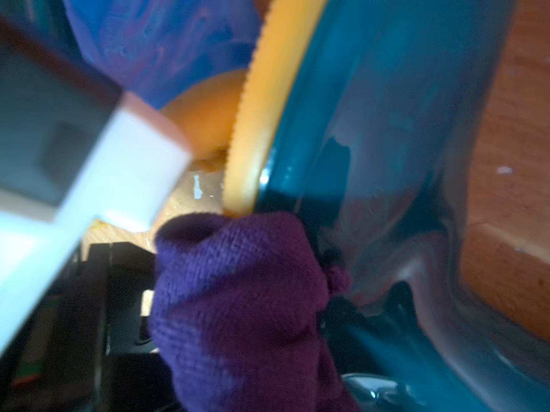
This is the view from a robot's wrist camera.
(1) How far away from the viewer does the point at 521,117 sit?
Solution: 10.2 cm from the camera.
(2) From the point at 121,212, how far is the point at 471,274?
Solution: Around 15.1 cm.
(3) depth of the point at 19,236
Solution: Maybe 4.5 cm.
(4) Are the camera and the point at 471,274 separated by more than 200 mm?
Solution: no
